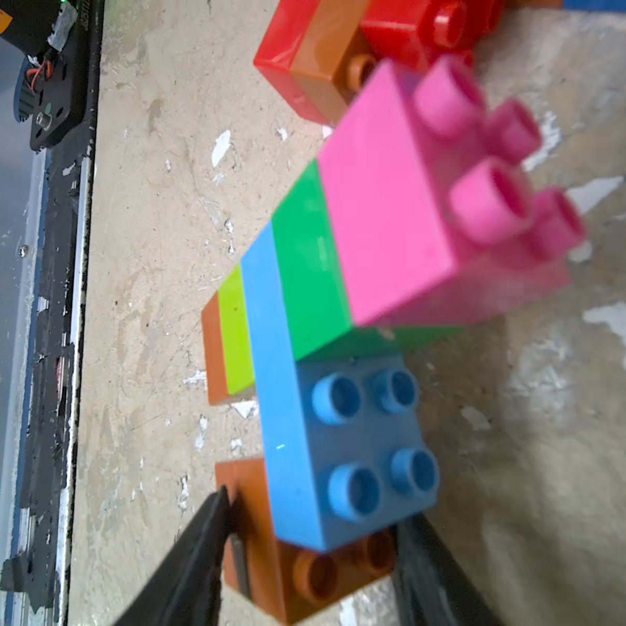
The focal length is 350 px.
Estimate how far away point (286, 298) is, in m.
0.074
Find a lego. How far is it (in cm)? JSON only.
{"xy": [298, 581], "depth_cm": 7.3}
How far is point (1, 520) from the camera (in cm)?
24.3
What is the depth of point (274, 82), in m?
0.128
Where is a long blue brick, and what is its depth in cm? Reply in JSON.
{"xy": [350, 461], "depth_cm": 7.0}
